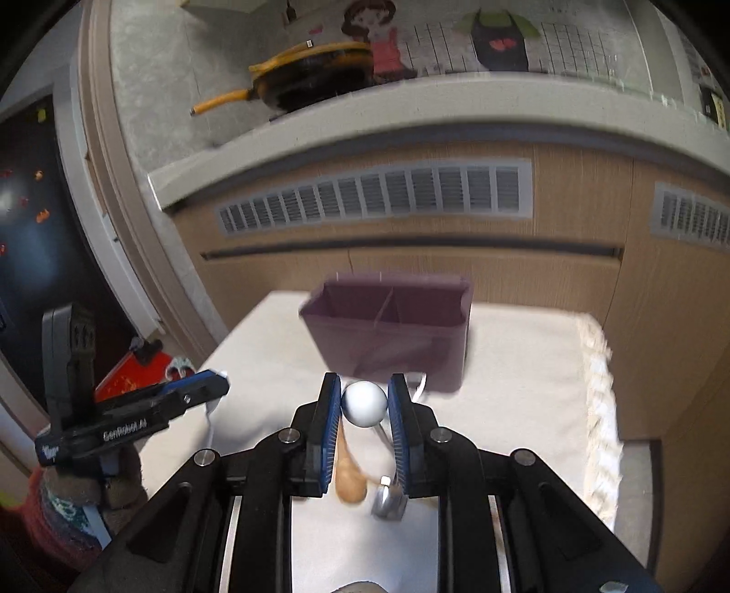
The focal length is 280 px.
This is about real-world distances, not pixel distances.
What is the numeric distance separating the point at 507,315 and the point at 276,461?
383mm

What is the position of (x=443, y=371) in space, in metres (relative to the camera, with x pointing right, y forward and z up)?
(0.081, 0.274, -0.064)

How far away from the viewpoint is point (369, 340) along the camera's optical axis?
0.924 ft

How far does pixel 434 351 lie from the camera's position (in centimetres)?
25.5

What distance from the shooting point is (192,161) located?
2.003 feet

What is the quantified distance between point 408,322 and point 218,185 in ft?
1.411

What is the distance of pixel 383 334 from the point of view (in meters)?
0.267

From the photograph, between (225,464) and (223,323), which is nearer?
(225,464)

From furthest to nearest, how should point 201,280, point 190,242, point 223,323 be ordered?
point 223,323 → point 201,280 → point 190,242

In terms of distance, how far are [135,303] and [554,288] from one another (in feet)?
7.301

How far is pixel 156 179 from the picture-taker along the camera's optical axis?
1.713 ft

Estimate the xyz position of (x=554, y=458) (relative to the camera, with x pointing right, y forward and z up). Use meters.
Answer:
(0.184, 0.196, -0.144)

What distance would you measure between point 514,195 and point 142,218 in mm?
777

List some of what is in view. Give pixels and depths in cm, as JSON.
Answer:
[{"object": "yellow-handled pan", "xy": [310, 73], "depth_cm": 41.1}, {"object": "cream cloth", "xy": [525, 365], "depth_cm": 30.1}, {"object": "metal utensil", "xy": [388, 500], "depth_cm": 21.8}, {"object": "wooden spoon", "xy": [349, 479], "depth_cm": 24.4}]

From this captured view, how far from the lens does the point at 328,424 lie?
0.087 meters

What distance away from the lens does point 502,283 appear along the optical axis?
1.134 feet

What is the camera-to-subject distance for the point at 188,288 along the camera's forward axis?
67.9 centimetres

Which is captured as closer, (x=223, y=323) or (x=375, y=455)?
(x=375, y=455)
